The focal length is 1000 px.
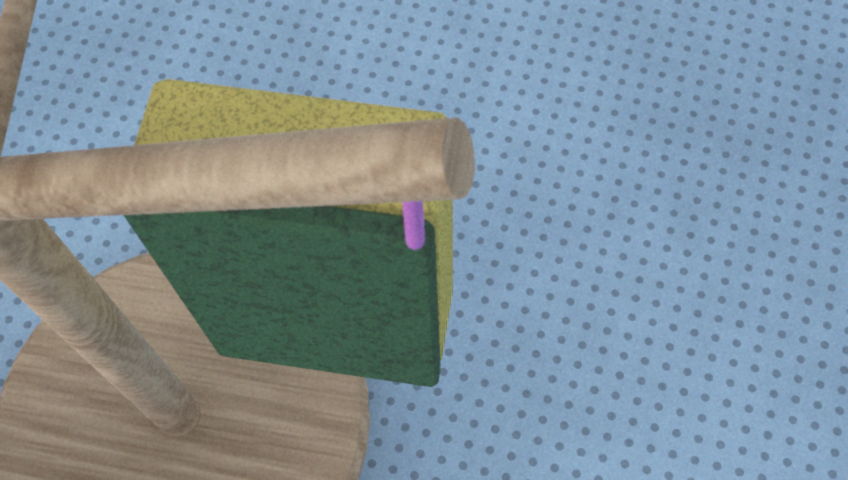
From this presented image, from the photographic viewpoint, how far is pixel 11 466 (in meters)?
0.369

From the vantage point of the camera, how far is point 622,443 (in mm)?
382

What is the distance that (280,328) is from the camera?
25.1 centimetres

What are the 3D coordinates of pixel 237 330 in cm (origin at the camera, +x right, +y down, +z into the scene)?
(-4.8, 2.3, 25.9)

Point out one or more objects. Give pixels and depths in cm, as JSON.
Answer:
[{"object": "sponge", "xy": [301, 258], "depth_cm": 20.6}]

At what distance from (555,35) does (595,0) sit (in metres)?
0.028

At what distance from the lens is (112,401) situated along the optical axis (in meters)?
0.378

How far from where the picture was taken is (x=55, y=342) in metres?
0.389

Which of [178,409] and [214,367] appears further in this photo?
[214,367]

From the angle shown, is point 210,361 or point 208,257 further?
point 210,361

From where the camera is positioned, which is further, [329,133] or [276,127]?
[276,127]

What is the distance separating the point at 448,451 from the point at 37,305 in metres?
0.183

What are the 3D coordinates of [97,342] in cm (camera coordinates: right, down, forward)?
(-9.0, 2.8, 27.6)

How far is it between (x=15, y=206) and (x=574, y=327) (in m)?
0.253

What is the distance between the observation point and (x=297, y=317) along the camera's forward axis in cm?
24.1

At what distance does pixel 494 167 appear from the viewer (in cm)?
43.2

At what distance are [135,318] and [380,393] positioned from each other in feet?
0.329

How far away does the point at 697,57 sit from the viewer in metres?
0.454
